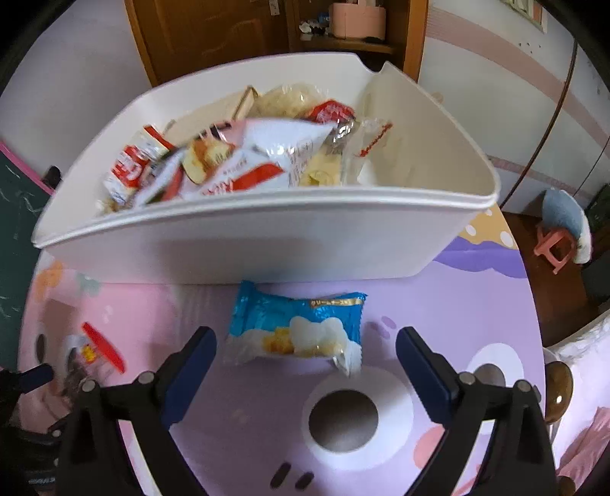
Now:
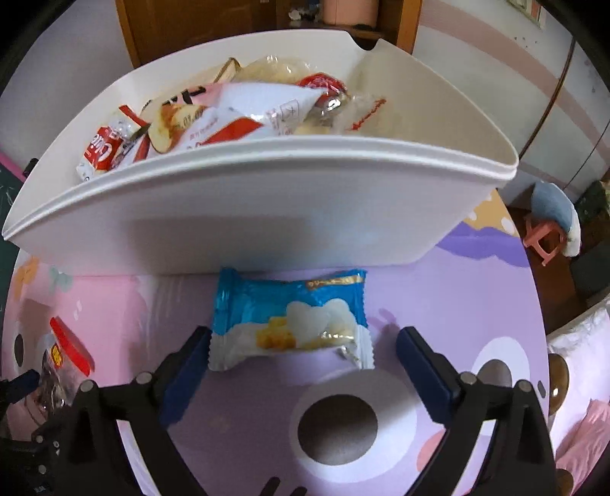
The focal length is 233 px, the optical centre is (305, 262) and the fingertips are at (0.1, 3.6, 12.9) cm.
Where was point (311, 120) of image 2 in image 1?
[324, 148]
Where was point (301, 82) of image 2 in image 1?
[314, 110]
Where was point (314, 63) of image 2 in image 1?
[325, 88]
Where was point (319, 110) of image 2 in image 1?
[331, 138]
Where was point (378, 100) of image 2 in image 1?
[385, 124]
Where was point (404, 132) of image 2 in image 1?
[406, 157]
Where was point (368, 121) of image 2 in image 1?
[375, 146]
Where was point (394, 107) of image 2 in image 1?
[398, 131]
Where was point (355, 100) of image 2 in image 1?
[363, 125]
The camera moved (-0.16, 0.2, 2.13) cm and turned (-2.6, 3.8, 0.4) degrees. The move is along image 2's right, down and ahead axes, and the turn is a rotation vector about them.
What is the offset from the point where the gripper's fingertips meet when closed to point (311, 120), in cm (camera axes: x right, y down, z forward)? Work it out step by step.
Match in image 1: (324, 148)
Lens distortion: too large to triangulate
Estimated depth ≈ 13.5 cm
Right of the camera ≈ 0.4 cm
Down from the camera ≈ -9.5 cm
Offset = (right, down, depth) - fingertips = (0.4, -9.5, 13.5) - (0.1, 3.6, 12.9) = (0.3, -13.1, 0.6) cm
Between the fingers? no
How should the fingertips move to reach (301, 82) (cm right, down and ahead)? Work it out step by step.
Match in image 1: (314, 110)
Lens distortion: too large to triangulate
Estimated depth ≈ 13.6 cm
Right of the camera ≈ -0.3 cm
Down from the camera ≈ -13.5 cm
Offset = (right, down, depth) - fingertips = (-0.3, -13.5, 13.6) - (0.1, 3.6, 12.9) = (-0.4, -17.1, 0.7) cm
Between the fingers? no
